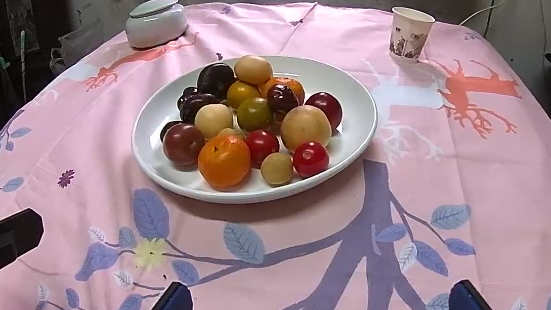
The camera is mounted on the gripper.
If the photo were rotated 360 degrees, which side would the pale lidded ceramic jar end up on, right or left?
Left.

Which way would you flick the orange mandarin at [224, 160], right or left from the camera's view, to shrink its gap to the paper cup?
Right.

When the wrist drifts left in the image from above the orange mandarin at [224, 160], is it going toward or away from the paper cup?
Away from.

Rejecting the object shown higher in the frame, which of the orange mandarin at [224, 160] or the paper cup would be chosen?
The orange mandarin.

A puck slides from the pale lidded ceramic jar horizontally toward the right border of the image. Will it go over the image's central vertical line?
Yes.

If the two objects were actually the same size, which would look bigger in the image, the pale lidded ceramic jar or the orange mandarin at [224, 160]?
The orange mandarin.

